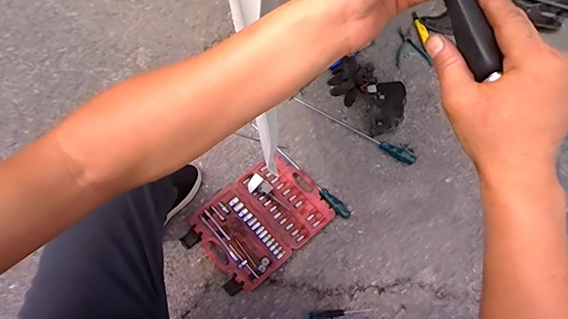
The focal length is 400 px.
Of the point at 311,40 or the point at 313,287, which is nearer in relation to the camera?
the point at 311,40

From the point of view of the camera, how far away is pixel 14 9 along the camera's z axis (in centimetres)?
142.1

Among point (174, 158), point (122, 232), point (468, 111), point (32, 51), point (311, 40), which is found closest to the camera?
point (468, 111)

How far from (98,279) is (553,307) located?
531 millimetres

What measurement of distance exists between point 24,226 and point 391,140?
105.7 centimetres

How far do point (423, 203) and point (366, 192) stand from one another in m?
0.161

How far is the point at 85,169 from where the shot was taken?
338 mm

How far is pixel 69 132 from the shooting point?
1.111 feet

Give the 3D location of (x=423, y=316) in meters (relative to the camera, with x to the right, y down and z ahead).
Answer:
(0.350, 0.396, 1.010)

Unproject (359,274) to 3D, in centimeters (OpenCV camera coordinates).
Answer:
(19.7, 30.0, 104.6)

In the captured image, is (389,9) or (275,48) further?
(389,9)

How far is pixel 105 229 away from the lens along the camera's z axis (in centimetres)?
56.1

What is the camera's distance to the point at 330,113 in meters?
1.268

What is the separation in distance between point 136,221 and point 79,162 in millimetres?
248

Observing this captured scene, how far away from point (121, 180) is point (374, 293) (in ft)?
2.734

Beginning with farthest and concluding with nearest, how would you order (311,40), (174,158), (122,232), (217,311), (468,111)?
(217,311) > (122,232) > (174,158) > (311,40) > (468,111)

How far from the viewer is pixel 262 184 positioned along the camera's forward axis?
1.077 m

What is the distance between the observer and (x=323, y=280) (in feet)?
3.385

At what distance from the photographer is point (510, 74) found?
10.81 inches

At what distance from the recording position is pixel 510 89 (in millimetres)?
273

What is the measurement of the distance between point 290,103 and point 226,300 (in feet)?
2.039

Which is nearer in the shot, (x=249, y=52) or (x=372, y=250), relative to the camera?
(x=249, y=52)

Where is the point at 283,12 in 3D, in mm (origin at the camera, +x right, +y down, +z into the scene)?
(0, -118, 323)
